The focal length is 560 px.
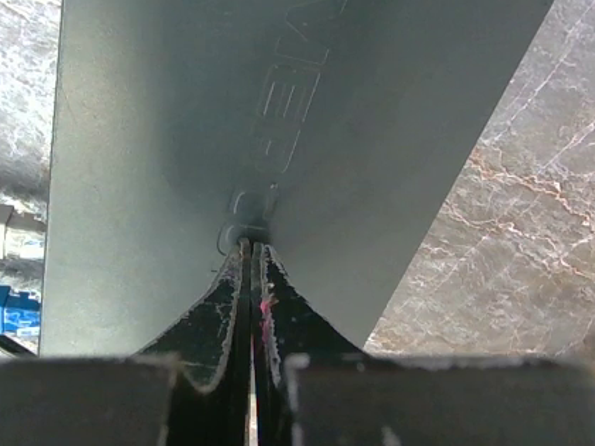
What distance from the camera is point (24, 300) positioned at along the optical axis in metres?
0.17

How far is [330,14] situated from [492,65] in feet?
0.14

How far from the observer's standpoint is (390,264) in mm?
159

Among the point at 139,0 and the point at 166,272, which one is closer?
the point at 139,0

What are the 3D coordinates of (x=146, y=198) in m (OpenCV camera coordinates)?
(-0.038, -0.006, 0.138)

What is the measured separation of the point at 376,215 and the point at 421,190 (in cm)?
1.3

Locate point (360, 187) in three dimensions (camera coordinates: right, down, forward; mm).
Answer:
(16, -9, 143)

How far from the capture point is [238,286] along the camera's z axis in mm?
112

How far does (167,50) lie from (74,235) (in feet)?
0.19

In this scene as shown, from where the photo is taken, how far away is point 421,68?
0.13 m

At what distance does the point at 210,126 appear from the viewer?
12.9 centimetres

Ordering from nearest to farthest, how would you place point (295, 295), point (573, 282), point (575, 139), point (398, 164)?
point (295, 295) < point (398, 164) < point (575, 139) < point (573, 282)

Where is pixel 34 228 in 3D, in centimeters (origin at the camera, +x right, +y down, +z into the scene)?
(-7.3, 0.2, 14.9)

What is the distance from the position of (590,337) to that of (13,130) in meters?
0.23

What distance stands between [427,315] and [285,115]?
0.383 ft

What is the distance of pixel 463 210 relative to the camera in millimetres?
185

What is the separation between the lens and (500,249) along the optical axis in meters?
0.20

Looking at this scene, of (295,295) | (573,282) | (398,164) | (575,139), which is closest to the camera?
(295,295)

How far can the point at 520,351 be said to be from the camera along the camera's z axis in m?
0.24

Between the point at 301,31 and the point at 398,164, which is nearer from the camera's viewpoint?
the point at 301,31

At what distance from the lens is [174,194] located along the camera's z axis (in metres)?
0.14

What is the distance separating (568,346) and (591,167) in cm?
9.1

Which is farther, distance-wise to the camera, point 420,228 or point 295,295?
point 420,228
